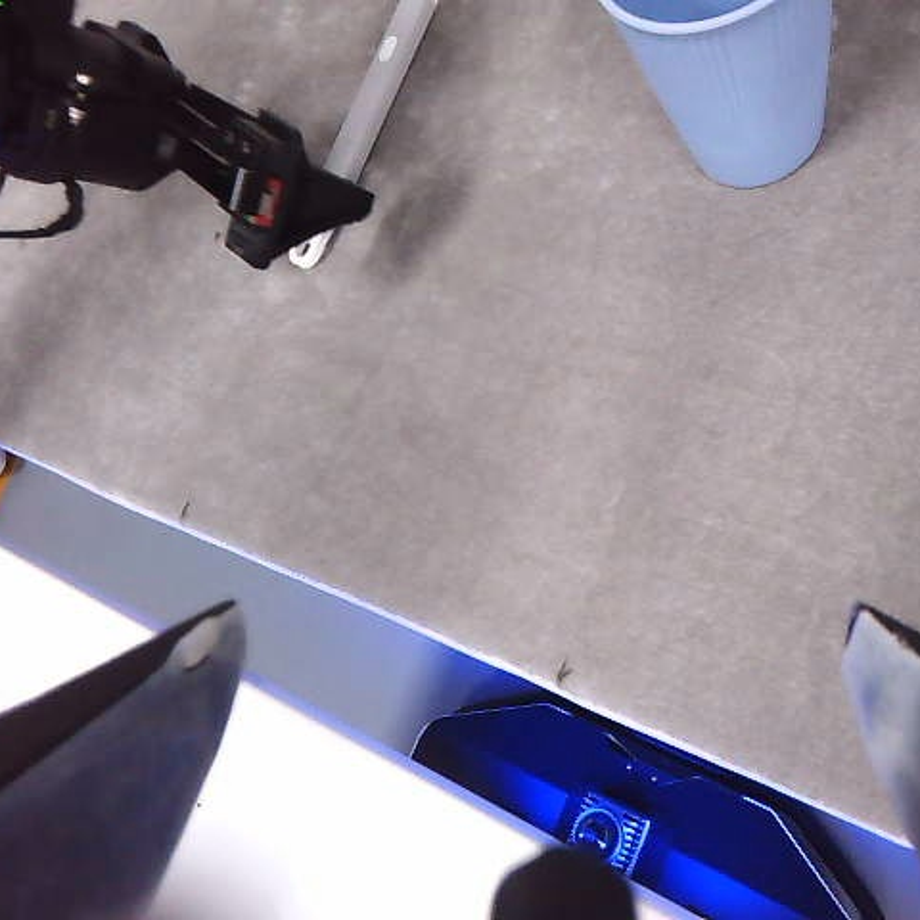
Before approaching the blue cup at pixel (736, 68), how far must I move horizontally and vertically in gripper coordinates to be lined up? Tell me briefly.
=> Shift 0.062 meters to the right and 0.089 meters up.
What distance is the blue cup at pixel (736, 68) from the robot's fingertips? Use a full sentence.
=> Right now, the blue cup at pixel (736, 68) is 0.224 meters from the gripper tips.
